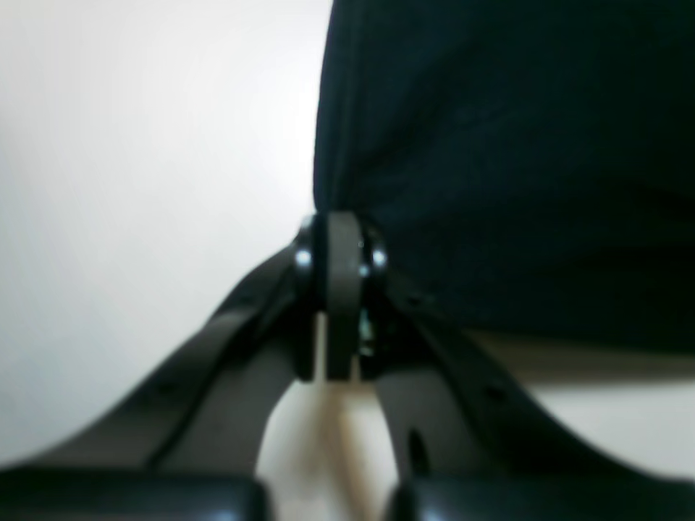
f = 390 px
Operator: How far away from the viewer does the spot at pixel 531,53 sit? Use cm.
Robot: 19.0 cm
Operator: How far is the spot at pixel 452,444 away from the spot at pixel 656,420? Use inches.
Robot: 5.8 in
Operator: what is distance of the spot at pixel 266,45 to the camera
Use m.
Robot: 0.202 m
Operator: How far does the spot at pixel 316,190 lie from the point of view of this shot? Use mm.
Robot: 180 mm
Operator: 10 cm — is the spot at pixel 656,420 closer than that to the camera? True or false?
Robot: false
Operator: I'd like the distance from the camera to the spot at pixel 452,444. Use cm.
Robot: 6.5 cm
